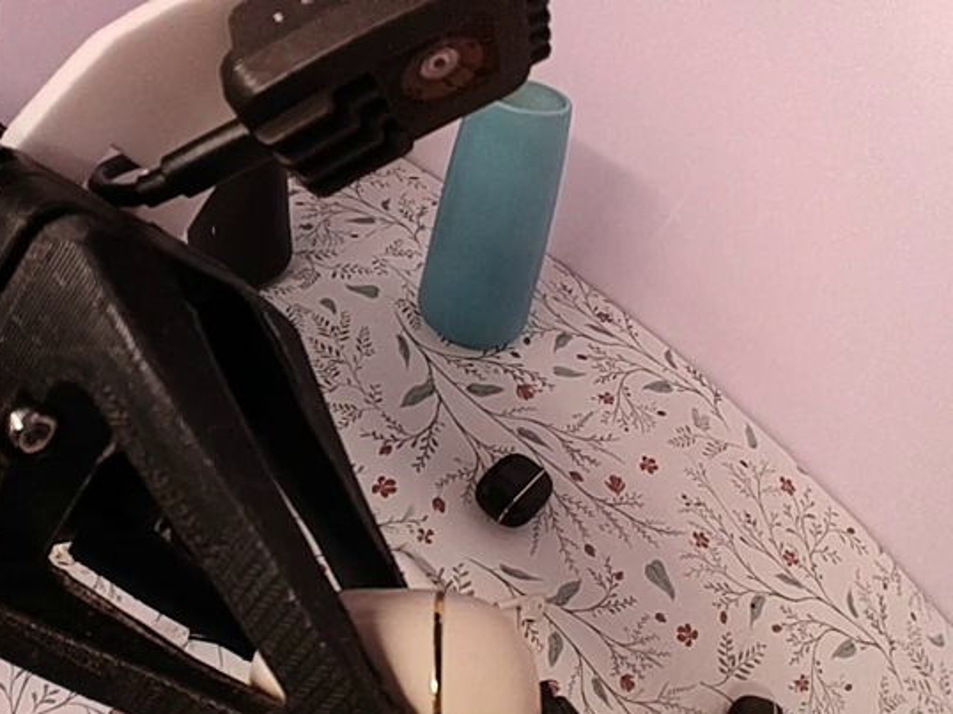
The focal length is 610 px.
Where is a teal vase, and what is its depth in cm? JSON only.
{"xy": [511, 155], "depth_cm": 37.1}
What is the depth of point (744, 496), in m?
0.438
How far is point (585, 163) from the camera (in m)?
0.525
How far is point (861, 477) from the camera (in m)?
0.419
